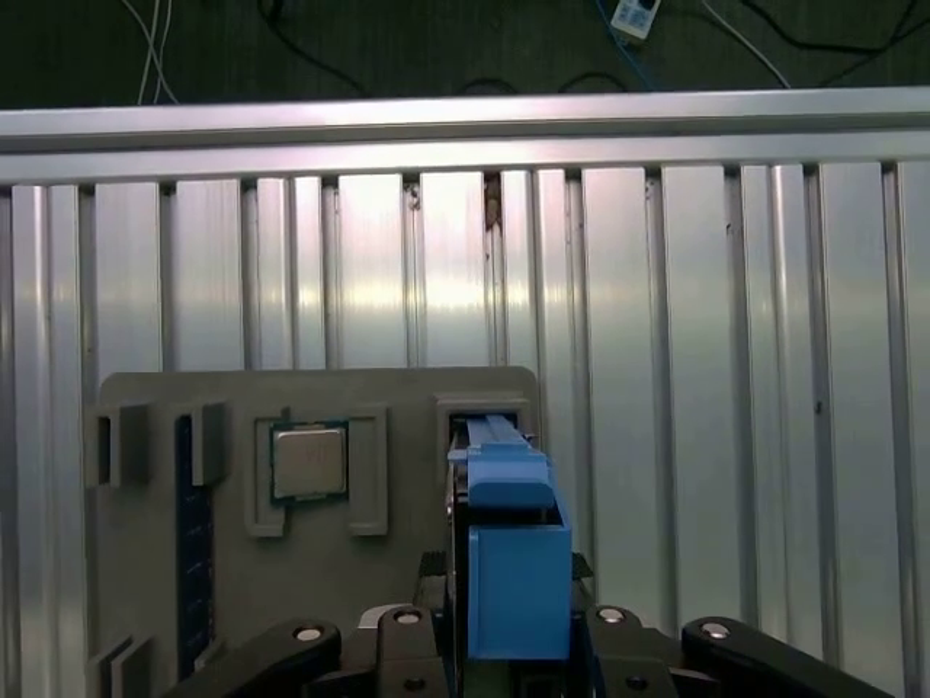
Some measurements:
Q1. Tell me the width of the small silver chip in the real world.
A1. roughly 3.2 centimeters

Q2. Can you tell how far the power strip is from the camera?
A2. roughly 112.5 centimeters

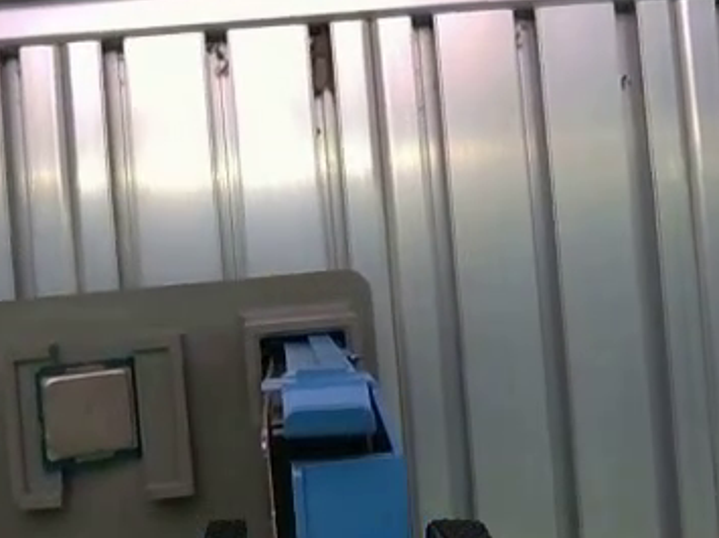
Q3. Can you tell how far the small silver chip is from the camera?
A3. roughly 28.6 centimeters

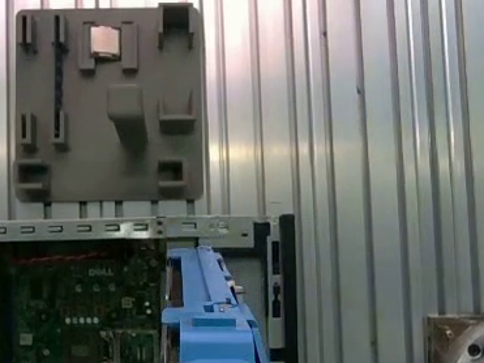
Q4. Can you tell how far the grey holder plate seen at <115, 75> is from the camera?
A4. roughly 57.7 centimeters

